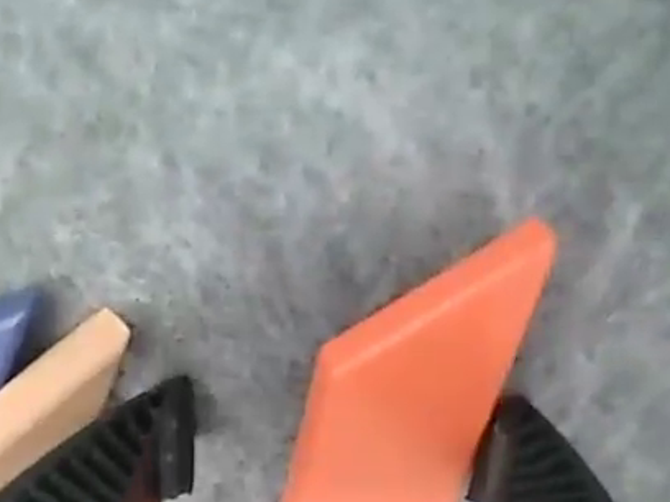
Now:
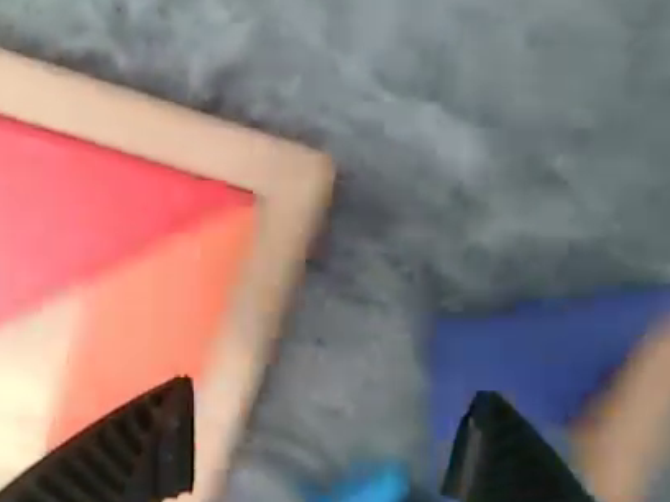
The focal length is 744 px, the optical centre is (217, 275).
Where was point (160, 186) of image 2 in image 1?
out of view
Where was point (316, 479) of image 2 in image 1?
out of view
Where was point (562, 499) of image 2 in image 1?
on the gripper
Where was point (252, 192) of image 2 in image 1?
out of view
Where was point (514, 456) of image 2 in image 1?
on the gripper
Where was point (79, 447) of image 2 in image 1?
on the gripper
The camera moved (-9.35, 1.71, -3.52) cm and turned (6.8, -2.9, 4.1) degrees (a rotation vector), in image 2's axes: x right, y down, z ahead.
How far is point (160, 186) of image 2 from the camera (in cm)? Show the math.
In image 1: out of view, so can't triangulate
Depth by eye ≈ 13.1 cm
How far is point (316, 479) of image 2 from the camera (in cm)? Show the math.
In image 1: out of view, so can't triangulate
Depth by eye ≈ 15.9 cm
